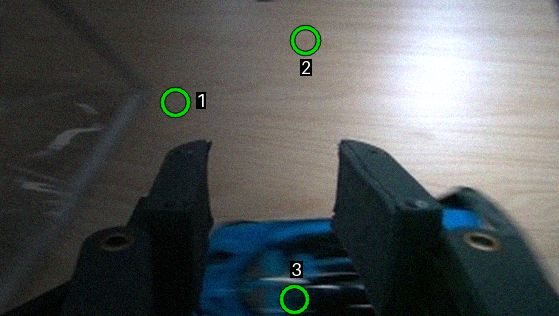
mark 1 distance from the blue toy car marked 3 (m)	0.190
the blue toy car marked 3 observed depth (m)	0.166
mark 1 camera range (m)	0.305
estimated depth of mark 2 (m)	0.350
